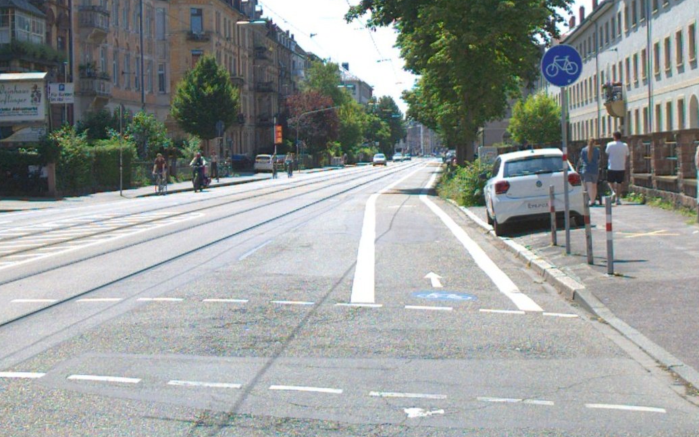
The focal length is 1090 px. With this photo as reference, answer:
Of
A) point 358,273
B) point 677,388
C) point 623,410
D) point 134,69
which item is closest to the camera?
point 623,410

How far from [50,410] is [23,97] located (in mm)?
37699

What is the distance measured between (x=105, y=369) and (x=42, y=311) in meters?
3.63

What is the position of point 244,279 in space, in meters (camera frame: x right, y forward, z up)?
(-1.31, 13.53, -0.71)

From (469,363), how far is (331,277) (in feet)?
18.3

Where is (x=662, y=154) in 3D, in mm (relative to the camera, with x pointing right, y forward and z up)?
(7188, 25560, 1424)

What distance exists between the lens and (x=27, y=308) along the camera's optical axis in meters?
11.5

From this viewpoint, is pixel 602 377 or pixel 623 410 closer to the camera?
pixel 623 410

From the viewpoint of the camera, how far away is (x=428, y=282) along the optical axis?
13.5 meters

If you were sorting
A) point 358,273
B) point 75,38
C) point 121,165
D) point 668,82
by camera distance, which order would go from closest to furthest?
point 358,273 < point 121,165 < point 668,82 < point 75,38

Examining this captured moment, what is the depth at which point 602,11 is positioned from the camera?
74693mm

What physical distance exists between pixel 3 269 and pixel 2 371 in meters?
8.22

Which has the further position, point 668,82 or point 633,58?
point 633,58

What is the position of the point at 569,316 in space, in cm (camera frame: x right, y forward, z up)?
(216, 1094, -91)

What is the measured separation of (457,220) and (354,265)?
31.0 ft

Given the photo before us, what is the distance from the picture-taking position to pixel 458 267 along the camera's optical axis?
49.8 feet

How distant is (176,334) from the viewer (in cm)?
948

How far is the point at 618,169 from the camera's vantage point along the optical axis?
2725 cm

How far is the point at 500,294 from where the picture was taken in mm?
12596

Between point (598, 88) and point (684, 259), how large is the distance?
216ft

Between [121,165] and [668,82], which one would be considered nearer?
[121,165]

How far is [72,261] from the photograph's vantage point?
16457 millimetres

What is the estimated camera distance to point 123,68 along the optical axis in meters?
72.0
